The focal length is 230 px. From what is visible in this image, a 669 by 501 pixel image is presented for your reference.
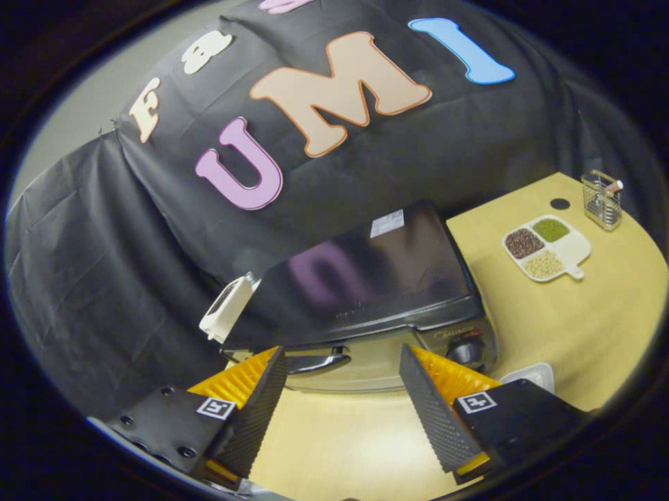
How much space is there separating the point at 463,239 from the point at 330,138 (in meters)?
0.416

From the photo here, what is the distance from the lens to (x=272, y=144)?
0.538 metres

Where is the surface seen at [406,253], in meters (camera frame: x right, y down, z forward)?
(0.070, 0.003, 0.216)

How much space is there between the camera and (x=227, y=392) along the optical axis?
0.076 meters

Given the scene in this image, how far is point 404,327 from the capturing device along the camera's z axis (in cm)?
14.5

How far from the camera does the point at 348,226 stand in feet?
2.182

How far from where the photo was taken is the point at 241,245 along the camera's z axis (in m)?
0.794

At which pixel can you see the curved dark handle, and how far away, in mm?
(314, 362), 188 mm

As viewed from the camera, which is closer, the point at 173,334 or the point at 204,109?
the point at 204,109

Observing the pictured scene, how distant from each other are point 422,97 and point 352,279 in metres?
0.502

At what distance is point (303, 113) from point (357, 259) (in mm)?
465

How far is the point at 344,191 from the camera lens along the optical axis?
1.954 ft

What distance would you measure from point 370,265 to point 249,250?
2.198ft

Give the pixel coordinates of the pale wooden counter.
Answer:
(562,327)

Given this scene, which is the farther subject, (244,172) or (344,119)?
(244,172)

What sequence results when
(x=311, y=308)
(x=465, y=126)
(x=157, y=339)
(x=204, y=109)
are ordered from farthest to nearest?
1. (x=157, y=339)
2. (x=204, y=109)
3. (x=465, y=126)
4. (x=311, y=308)

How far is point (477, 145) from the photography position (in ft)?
1.391

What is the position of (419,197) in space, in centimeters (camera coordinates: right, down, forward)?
(22.1, -16.3, 55.8)

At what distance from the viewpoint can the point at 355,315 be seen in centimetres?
18.2
